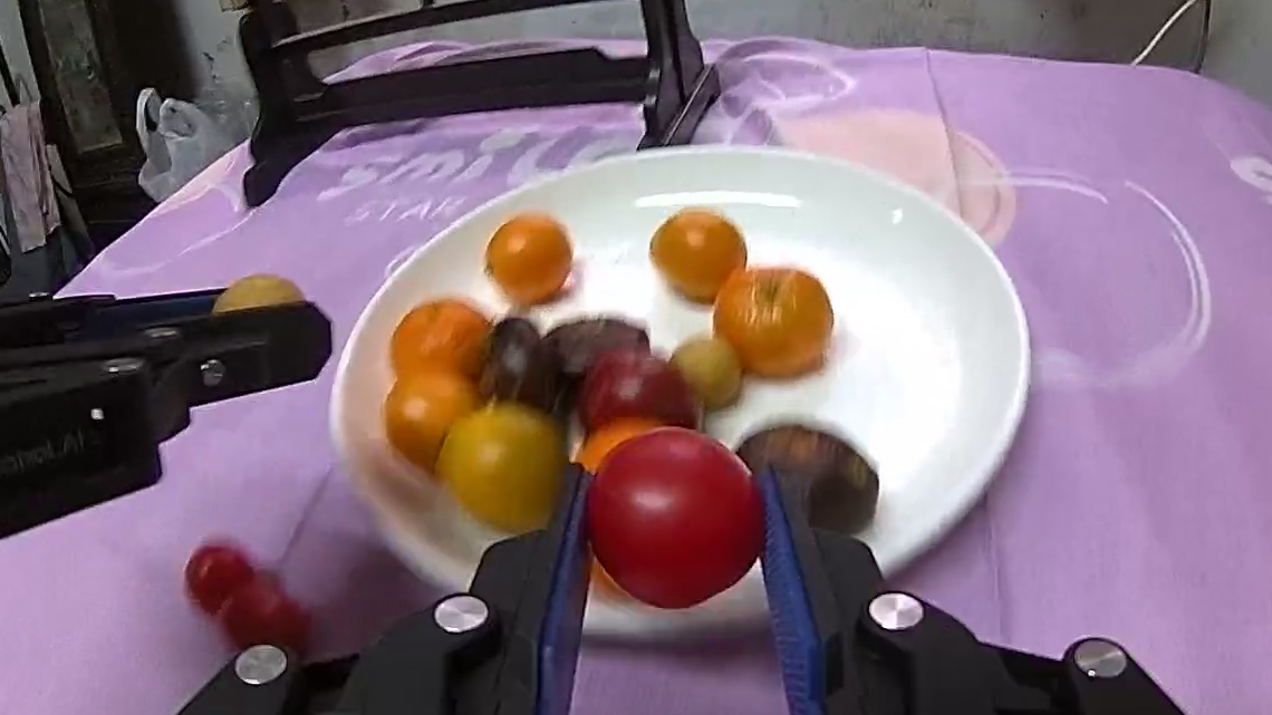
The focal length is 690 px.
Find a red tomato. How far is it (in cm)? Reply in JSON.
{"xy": [674, 517], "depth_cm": 10.3}
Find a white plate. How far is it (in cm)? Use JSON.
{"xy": [959, 297], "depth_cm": 24.7}
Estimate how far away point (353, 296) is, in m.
0.32
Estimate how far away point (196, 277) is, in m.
0.37
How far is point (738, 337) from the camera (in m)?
0.24
